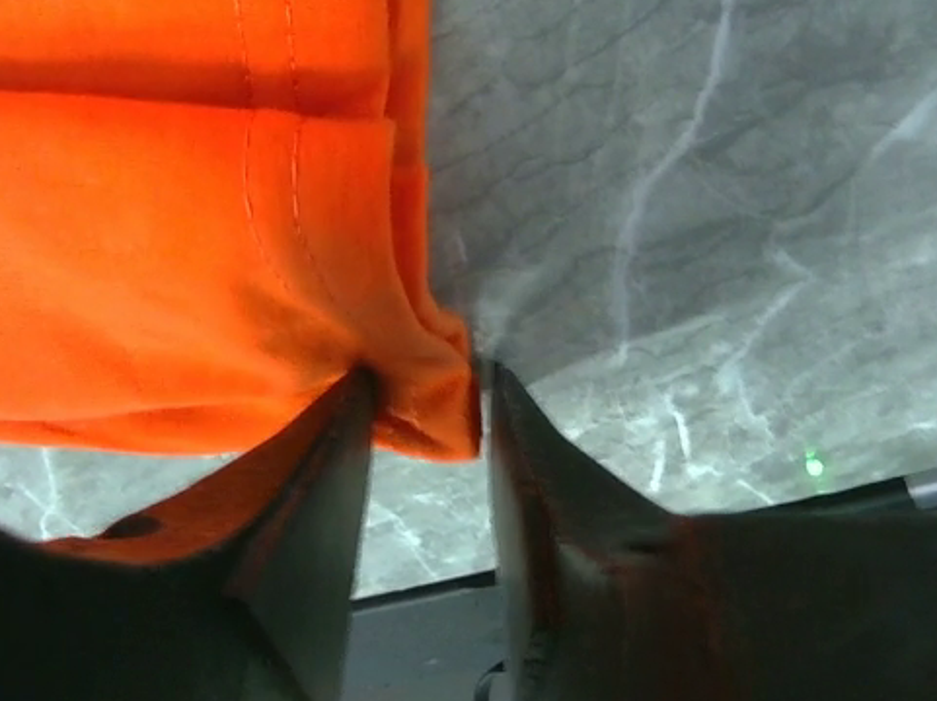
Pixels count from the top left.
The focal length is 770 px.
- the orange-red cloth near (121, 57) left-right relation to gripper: left
